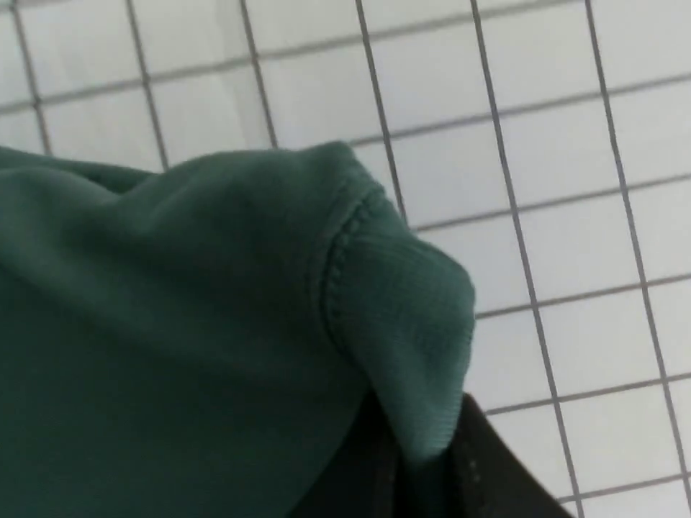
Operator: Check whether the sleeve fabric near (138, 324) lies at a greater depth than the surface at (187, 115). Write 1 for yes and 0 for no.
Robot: 0
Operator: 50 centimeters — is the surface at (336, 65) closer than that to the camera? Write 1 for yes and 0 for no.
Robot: 1
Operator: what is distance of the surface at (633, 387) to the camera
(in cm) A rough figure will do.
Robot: 26 centimeters
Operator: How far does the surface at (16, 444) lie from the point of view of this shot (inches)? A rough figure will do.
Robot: 7 inches
